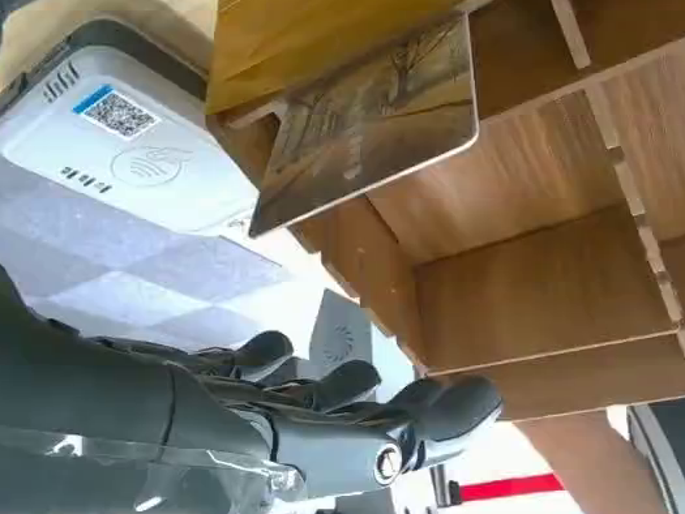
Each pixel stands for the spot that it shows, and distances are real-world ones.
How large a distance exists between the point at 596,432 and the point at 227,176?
0.666 metres

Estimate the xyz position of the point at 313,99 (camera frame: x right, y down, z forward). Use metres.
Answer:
(-0.007, -0.041, 0.147)

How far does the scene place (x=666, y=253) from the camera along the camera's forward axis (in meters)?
0.225

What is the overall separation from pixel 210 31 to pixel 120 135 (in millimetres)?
56

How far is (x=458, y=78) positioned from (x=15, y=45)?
0.607 feet

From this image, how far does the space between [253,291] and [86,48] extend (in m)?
2.283

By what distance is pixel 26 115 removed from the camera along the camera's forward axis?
22.0cm

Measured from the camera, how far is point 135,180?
0.258m

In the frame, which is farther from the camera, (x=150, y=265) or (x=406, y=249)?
(x=150, y=265)

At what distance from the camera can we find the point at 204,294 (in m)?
2.473

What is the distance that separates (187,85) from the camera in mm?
226

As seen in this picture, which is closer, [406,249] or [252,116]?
[252,116]

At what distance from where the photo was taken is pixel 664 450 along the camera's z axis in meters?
0.670

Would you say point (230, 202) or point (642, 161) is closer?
point (642, 161)

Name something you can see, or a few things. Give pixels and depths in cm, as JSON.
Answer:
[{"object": "white sensor", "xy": [129, 142], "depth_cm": 23.4}, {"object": "brownish picture card", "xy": [368, 123], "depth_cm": 12.3}]

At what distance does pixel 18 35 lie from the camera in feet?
0.690

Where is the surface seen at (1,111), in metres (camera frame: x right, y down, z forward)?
(-0.137, -0.059, 0.227)

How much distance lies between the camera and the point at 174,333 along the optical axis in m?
2.914
